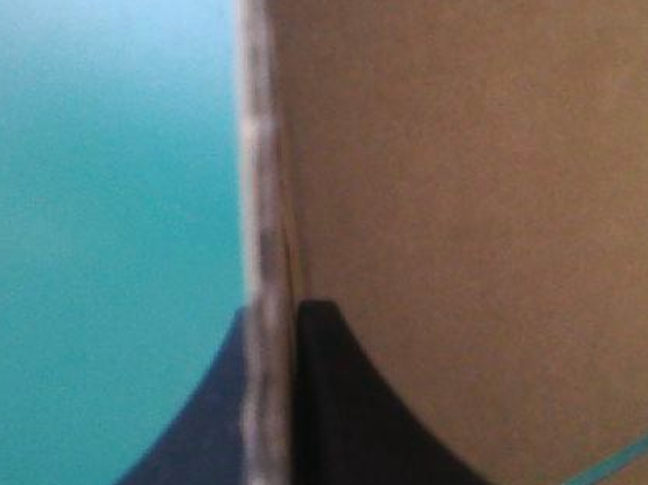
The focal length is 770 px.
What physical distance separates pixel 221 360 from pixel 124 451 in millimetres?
434

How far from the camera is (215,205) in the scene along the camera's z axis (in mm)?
441

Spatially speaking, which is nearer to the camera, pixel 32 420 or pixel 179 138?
pixel 179 138

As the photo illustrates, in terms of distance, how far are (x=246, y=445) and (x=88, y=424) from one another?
471 millimetres

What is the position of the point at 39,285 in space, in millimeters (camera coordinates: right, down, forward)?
(-197, 30, 534)

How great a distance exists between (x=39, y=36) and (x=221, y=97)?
0.556ft

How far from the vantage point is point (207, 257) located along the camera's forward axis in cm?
44.8

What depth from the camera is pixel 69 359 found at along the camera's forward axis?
52.4cm

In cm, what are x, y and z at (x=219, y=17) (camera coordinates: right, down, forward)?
(-5.9, -12.7, 42.6)

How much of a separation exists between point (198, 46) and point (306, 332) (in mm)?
361

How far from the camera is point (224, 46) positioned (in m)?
0.427

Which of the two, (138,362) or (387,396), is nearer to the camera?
(387,396)

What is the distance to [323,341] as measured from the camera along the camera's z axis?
0.338 ft

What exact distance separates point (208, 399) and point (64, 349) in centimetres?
46.7

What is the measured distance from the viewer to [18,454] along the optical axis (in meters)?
0.564

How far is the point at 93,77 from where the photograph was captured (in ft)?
1.598

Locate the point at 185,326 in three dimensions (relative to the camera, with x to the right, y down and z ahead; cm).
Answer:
(-8.2, 4.9, 46.2)

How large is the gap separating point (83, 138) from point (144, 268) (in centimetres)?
9.8

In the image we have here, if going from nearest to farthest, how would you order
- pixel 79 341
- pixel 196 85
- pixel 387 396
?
pixel 387 396 < pixel 196 85 < pixel 79 341

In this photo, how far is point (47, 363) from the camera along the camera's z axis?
0.537 meters

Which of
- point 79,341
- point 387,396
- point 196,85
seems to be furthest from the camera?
point 79,341

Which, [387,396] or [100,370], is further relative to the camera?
[100,370]

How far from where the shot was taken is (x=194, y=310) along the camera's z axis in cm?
45.7
